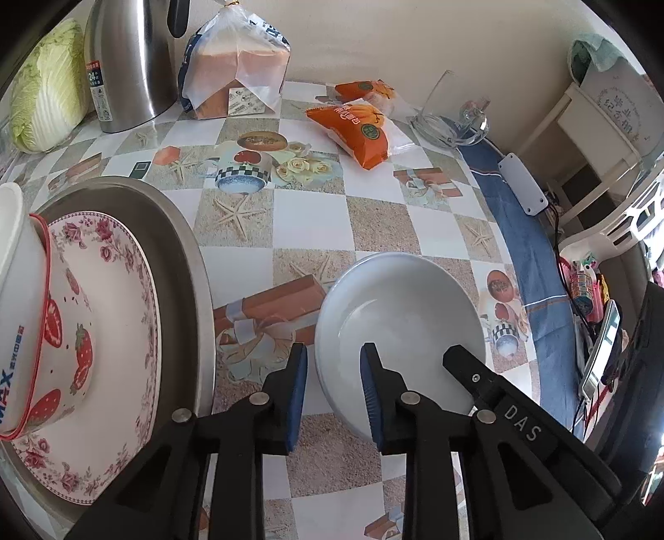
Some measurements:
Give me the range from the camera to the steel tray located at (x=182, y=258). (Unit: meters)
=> about 0.110 m
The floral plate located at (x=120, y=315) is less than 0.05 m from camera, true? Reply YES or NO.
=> NO
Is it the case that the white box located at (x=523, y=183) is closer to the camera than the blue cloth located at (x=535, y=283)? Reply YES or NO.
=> NO
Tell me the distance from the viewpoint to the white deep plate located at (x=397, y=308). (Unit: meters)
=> about 0.162 m
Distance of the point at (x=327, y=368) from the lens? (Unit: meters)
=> about 0.125 m
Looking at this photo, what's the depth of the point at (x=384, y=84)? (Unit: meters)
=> about 0.292 m
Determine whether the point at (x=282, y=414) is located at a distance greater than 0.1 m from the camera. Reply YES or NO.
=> NO
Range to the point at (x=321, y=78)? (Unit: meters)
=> about 0.318 m
